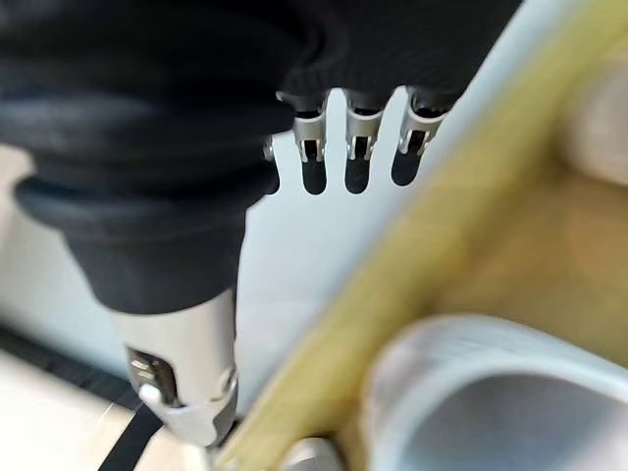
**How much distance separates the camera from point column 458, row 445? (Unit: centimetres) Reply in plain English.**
Point column 458, row 445 has a depth from the camera of 16 cm.

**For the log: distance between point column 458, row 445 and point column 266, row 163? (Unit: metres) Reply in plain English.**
Point column 266, row 163 lies at a distance from point column 458, row 445 of about 0.18 m.

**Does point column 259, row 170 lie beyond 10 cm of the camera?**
no

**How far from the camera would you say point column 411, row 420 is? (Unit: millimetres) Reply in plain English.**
In camera coordinates, point column 411, row 420 has a depth of 156 mm.

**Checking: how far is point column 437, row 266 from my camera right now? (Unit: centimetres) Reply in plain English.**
The estimated depth of point column 437, row 266 from the camera is 22 cm.

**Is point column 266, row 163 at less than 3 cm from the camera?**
no

